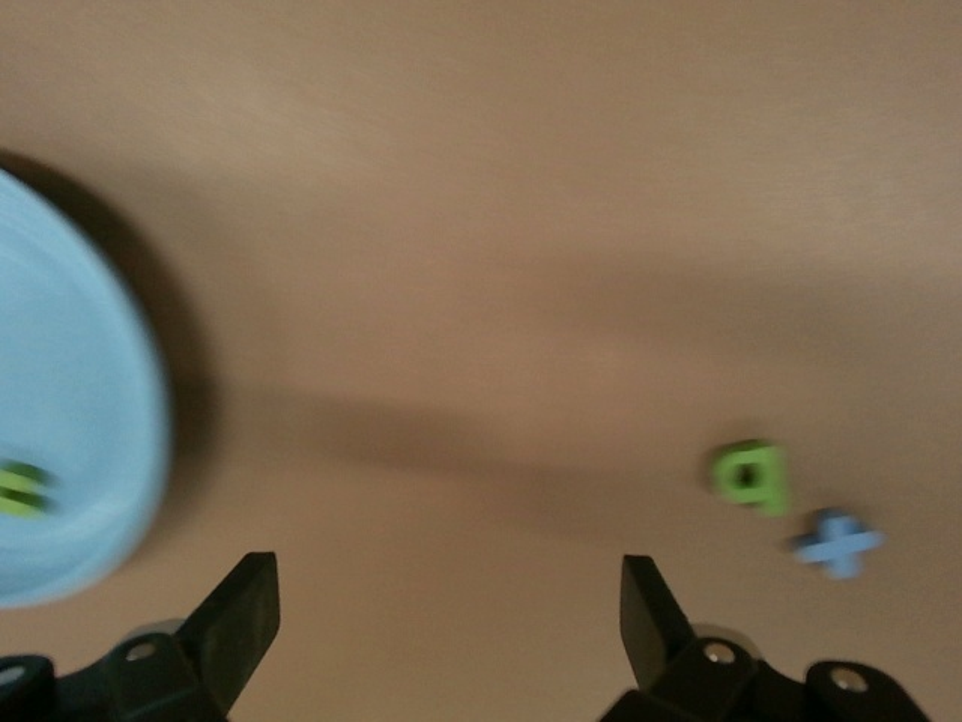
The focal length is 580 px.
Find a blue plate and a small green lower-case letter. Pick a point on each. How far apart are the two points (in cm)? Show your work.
Blue plate: pixel (84, 420), depth ≈ 25.0 cm
Small green lower-case letter: pixel (749, 467), depth ≈ 24.1 cm
Offset in the image plane ≈ 28.3 cm
Depth offset = 25.0 − 24.1 = 0.9 cm
Total distance = √(offset in the image plane² + depth offset²) = √(28.3² + 0.9²) = 28.3 cm
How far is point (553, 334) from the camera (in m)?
0.233
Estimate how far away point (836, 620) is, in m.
0.261
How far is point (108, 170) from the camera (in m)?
0.226
